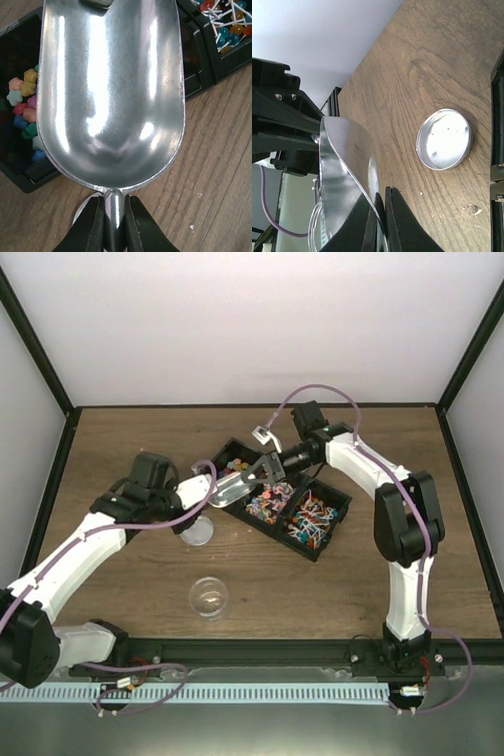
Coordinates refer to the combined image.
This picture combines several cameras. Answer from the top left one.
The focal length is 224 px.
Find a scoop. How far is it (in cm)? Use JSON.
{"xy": [110, 87], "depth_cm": 11.8}
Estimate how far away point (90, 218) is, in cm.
7.3
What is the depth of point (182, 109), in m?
0.111
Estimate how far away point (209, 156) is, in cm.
24.9
